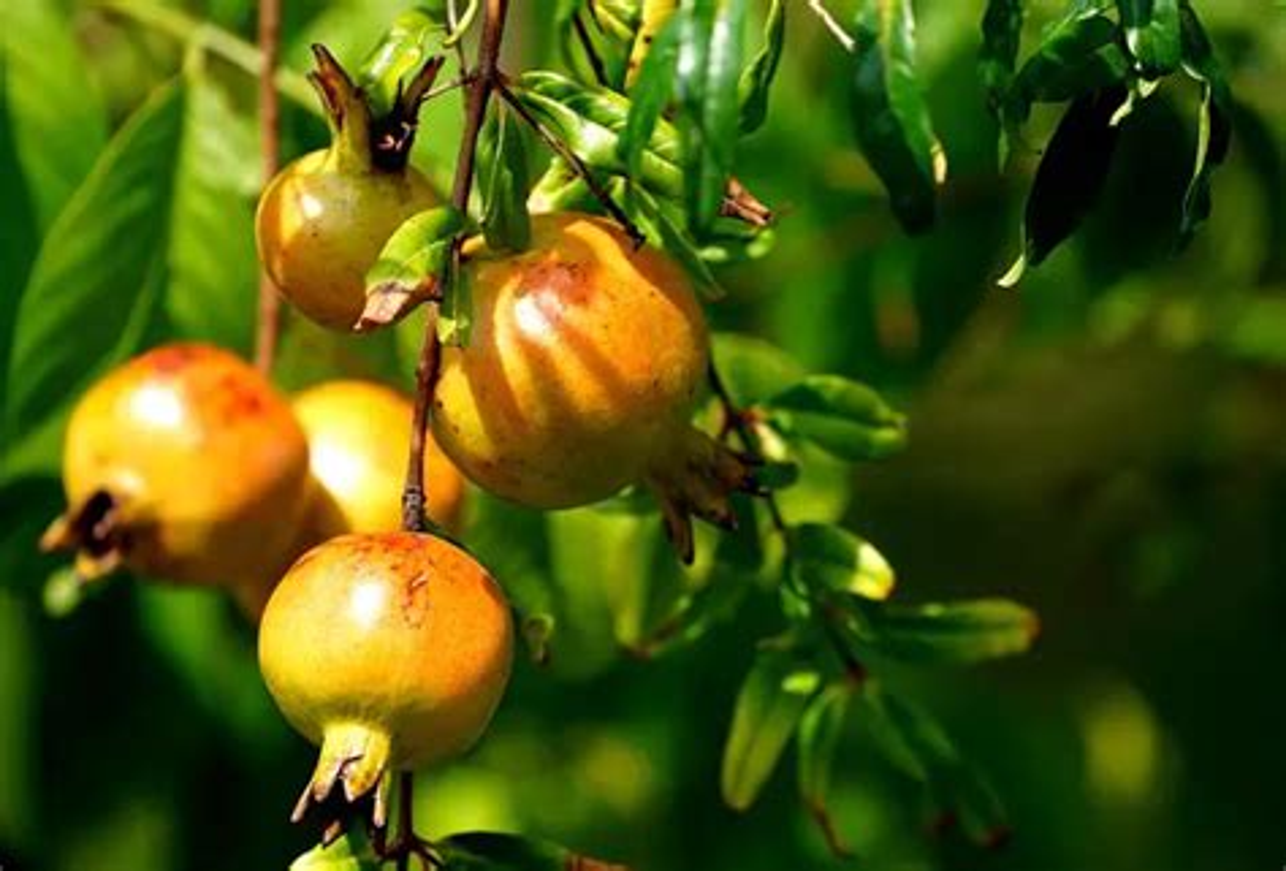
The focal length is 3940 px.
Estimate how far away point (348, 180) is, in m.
0.776
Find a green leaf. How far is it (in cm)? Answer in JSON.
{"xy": [215, 221], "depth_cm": 103.2}
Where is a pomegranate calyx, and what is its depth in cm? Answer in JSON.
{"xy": [351, 774], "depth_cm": 72.1}
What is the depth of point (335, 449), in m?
0.913
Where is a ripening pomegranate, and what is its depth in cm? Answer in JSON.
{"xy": [584, 378], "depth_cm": 74.2}
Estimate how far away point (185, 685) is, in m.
1.277
